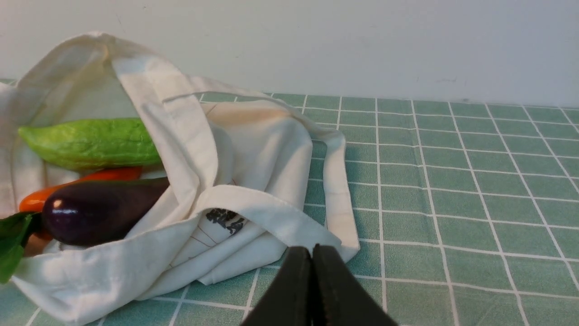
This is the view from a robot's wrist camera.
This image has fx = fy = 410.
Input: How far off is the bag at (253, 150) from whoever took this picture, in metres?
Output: 0.368 metres
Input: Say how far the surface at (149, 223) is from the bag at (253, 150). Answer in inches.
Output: 4.8 inches
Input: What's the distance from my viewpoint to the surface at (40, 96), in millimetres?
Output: 345 millimetres
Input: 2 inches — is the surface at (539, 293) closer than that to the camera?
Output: No
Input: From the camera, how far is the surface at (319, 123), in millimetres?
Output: 484 millimetres
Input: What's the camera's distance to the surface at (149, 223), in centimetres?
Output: 27.9 centimetres
